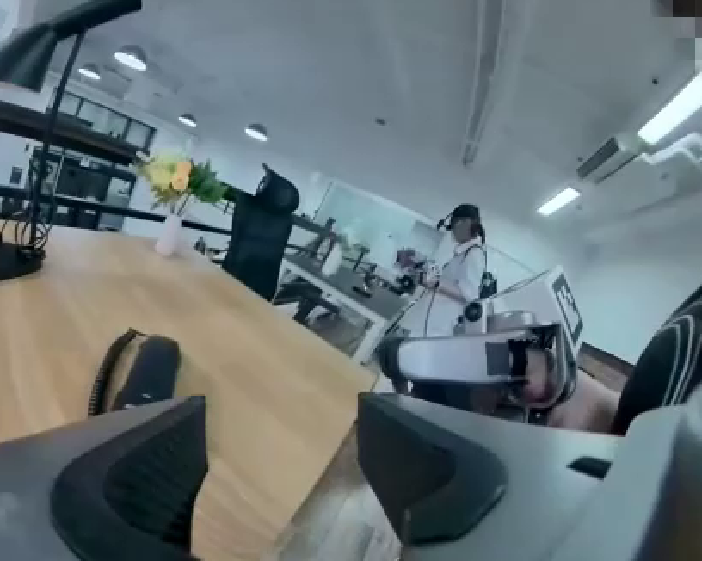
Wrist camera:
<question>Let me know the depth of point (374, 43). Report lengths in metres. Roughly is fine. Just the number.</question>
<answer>2.62</answer>
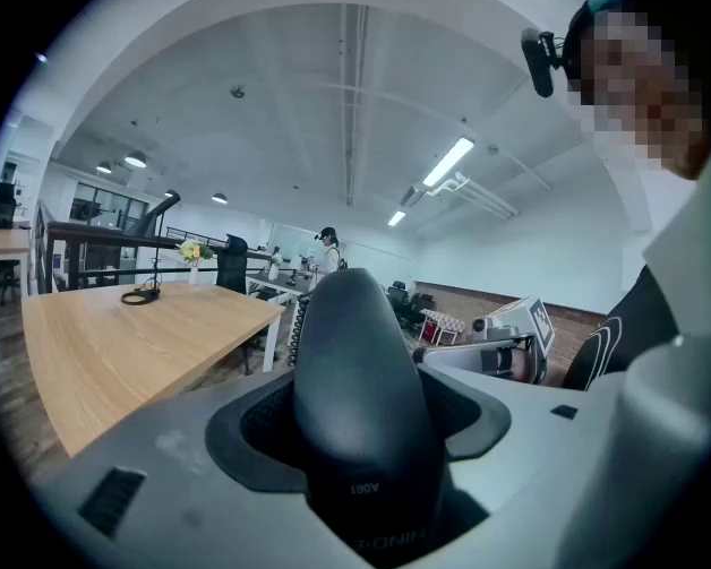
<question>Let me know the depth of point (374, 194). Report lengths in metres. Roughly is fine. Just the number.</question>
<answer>4.47</answer>
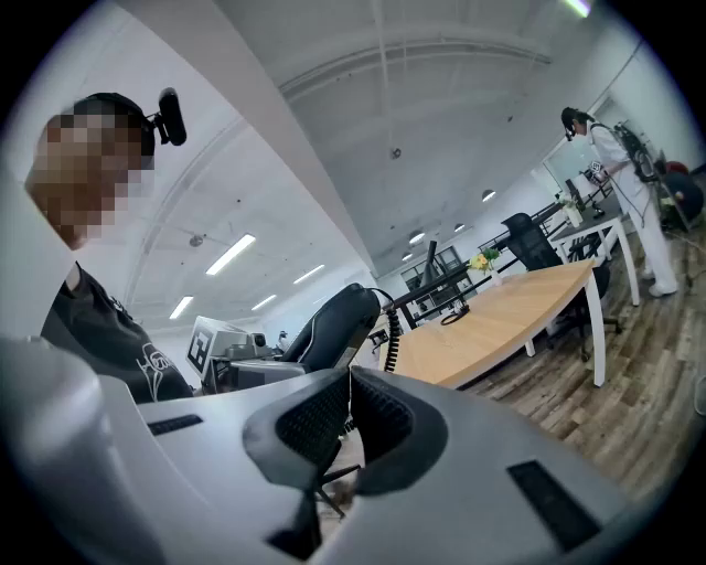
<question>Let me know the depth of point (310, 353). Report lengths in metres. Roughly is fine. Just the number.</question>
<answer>0.16</answer>
